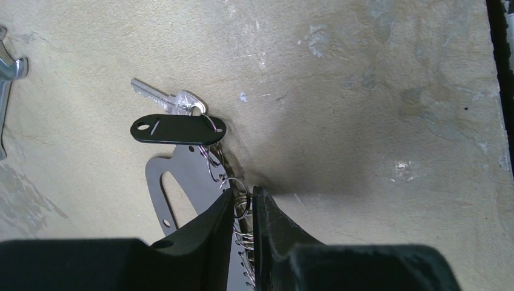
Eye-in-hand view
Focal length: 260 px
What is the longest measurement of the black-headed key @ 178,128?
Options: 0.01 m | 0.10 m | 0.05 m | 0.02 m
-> 0.05 m
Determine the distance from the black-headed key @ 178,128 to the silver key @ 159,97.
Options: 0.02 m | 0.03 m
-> 0.03 m
